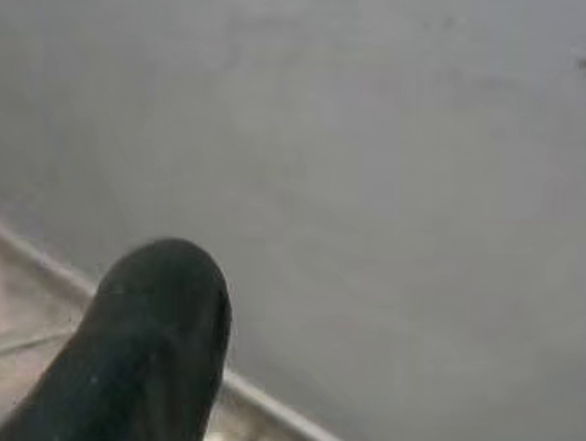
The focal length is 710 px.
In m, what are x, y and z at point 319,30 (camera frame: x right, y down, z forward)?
(0.020, -0.132, 0.501)

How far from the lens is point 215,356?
0.316 feet

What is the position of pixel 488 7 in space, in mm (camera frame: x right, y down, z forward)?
(113, -123, 404)

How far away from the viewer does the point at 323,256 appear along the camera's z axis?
25.25 inches

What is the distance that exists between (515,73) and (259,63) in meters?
0.219

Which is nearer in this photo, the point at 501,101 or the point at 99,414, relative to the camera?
the point at 99,414

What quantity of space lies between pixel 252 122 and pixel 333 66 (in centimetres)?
11.8

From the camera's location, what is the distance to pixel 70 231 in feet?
3.250

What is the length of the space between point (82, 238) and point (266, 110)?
0.482m

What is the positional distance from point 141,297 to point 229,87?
53.2 cm

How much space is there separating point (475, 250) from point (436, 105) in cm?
11.5

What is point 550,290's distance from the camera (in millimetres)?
480

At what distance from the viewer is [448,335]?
583 millimetres

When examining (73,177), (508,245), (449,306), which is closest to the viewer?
(508,245)

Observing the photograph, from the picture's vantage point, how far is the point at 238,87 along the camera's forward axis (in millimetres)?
595

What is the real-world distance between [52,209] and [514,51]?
29.12 inches

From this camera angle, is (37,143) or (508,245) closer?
(508,245)

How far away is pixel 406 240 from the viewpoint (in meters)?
0.553

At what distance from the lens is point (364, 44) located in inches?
18.86

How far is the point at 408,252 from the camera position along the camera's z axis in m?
0.561

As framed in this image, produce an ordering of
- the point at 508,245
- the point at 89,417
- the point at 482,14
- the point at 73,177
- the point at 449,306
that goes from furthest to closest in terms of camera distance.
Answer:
the point at 73,177, the point at 449,306, the point at 508,245, the point at 482,14, the point at 89,417

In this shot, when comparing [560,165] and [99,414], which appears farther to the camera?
[560,165]

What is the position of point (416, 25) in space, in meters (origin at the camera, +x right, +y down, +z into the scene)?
(0.078, -0.122, 0.443)
